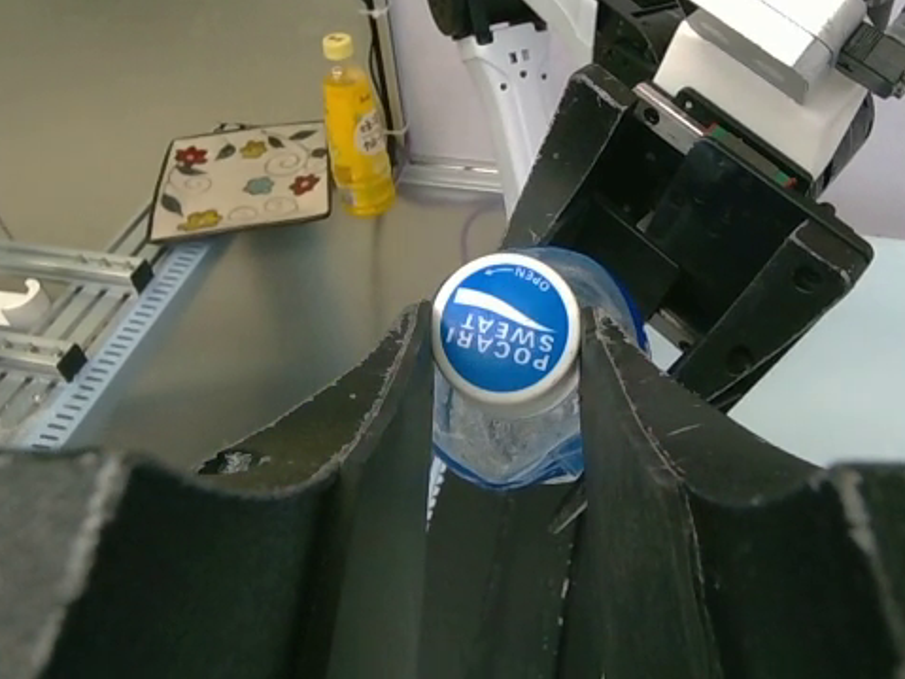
width of the small bottle near (363,174) in scene	2.4 inches
direct distance the small bottle near (363,174)–the cap near (505,313)	28.8 inches
the cap near (505,313) depth (from camera)	5.4 inches
